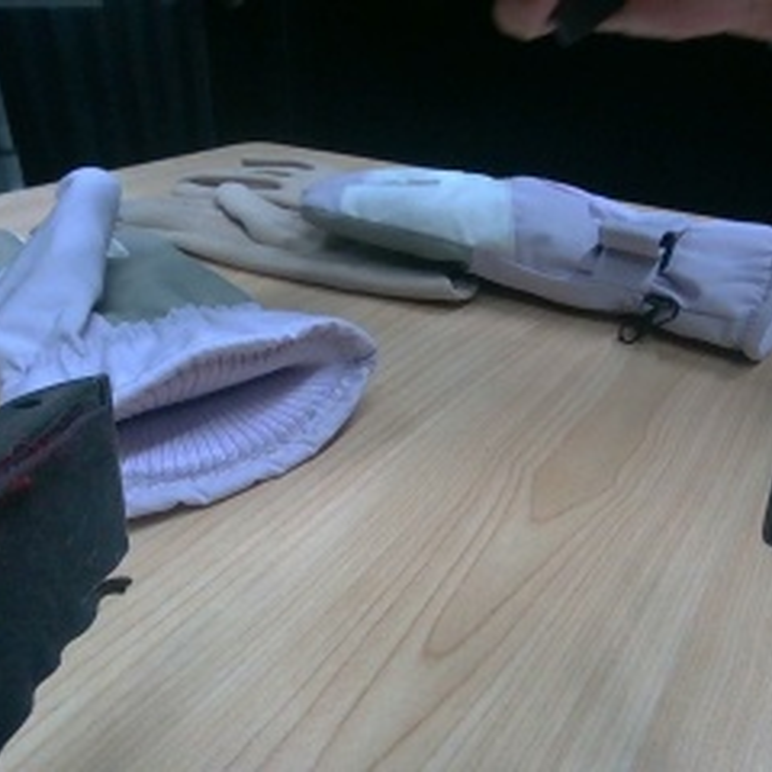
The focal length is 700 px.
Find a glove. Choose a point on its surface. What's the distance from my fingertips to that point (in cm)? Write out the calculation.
Where the fingertips would meet: at (443, 426), depth ~ 11.2 cm
Glove: at (683, 271), depth ~ 29.1 cm
Forward = object depth - fingertip depth = 29.1 - 11.2 = 17.9 cm
Right of the fingertips ~ 11.8 cm
Down from the fingertips ~ -5.4 cm
Total distance = sqrt(forward**2 + right**2 + down**2) = sqrt(17.9**2 + 11.8**2 + (-5.4)**2) = 22.1 cm
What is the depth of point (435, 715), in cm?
14.6
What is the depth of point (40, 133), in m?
1.335
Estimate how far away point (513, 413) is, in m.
0.255
